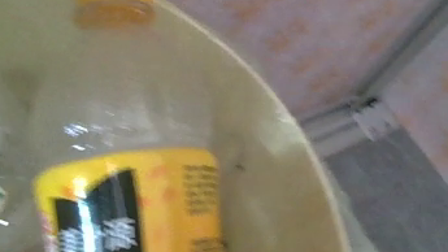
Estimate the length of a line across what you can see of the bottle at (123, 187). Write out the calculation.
Physical span ≈ 5.8 cm
Edge pixels: (37, 195), (216, 179)
Span in the image = √((216 − 37)² + (195 − 179)²) = 180 px
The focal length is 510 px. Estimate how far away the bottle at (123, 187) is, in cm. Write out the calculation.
Depth = focal length × physical span ÷ span in the image = 510 × 5.8 ÷ 180 = 16.4 cm
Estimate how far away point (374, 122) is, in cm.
72.4
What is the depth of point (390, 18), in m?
0.612
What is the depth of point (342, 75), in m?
0.699
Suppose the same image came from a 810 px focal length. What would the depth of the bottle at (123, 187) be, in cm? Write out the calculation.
Depth = focal length × physical span ÷ span in the image = 810 × 5.8 ÷ 180 = 26.1 cm
